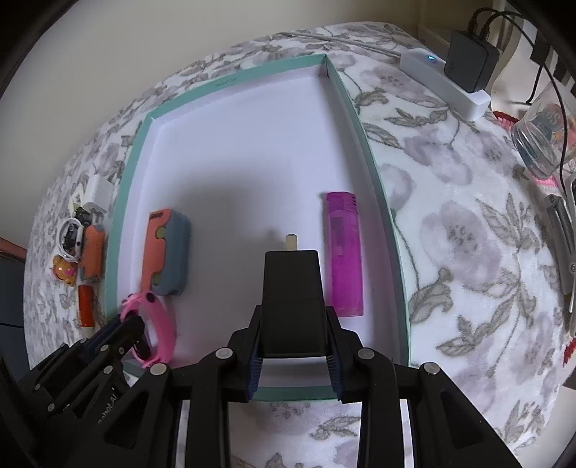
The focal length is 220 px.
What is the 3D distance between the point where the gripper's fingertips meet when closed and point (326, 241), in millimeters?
53

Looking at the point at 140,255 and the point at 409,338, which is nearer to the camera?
the point at 409,338

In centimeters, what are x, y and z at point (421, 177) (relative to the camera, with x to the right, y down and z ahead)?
(10.2, -6.0, 14.6)

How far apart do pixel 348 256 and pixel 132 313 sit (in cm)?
16.6

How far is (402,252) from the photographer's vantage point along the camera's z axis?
0.450 ft

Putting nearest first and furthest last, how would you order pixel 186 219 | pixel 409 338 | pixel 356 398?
pixel 356 398 < pixel 409 338 < pixel 186 219

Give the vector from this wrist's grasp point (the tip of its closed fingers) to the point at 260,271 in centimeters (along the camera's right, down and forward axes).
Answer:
(-2.3, -2.4, 2.2)

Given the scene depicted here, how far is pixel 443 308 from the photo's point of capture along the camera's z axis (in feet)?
0.40

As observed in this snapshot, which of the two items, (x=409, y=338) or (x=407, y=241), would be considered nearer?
(x=409, y=338)

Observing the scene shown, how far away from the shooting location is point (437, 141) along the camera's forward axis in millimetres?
150

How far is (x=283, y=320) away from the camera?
0.09 meters

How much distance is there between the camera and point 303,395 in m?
0.11

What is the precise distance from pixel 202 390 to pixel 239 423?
11.5cm

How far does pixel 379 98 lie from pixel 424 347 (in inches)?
8.92

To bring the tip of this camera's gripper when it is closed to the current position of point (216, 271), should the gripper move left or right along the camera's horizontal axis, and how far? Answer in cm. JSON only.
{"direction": "left", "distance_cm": 5.7}

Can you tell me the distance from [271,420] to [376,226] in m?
0.16

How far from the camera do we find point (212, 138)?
193mm

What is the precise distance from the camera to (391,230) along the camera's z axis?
11.2 cm

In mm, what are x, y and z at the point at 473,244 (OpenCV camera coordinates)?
(138, -7, 126)

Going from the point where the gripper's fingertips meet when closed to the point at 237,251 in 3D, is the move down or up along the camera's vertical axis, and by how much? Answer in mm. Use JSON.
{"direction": "up", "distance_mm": 38}

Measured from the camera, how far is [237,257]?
0.16 meters

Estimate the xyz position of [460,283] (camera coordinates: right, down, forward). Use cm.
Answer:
(11.9, 2.1, 12.3)

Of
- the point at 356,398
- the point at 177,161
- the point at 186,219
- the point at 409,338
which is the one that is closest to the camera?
the point at 356,398

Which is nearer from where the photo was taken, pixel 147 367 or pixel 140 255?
pixel 147 367

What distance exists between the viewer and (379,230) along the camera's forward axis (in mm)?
132

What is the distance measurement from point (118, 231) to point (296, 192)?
175mm

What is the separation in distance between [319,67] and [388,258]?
0.21m
